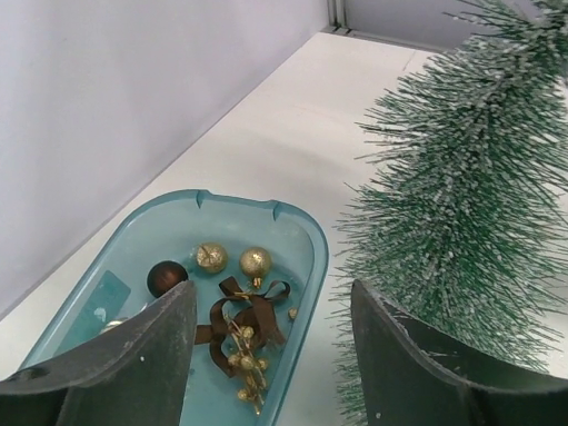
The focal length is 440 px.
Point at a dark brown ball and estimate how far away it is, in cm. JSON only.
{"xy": [167, 274], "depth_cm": 50.1}
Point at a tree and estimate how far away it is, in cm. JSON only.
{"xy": [458, 230], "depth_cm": 19.9}
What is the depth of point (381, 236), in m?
0.23
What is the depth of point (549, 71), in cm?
15.2
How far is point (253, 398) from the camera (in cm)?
42.2
